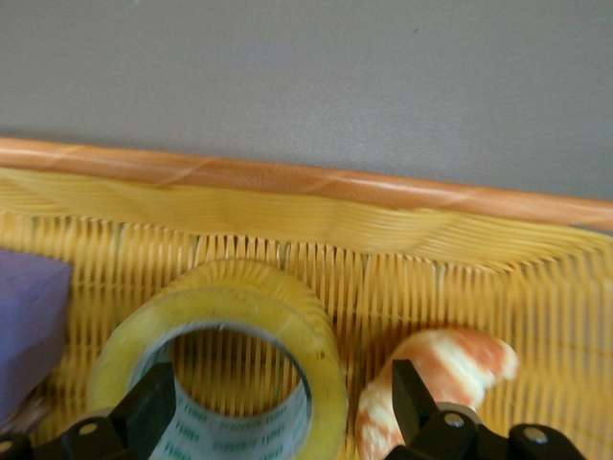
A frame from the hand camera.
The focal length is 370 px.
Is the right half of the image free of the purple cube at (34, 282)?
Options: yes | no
yes
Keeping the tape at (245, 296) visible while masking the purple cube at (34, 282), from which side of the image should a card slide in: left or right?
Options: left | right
left
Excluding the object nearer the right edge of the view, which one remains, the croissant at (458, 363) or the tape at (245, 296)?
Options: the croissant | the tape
the tape
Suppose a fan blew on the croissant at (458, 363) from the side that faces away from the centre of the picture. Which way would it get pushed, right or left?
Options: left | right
left
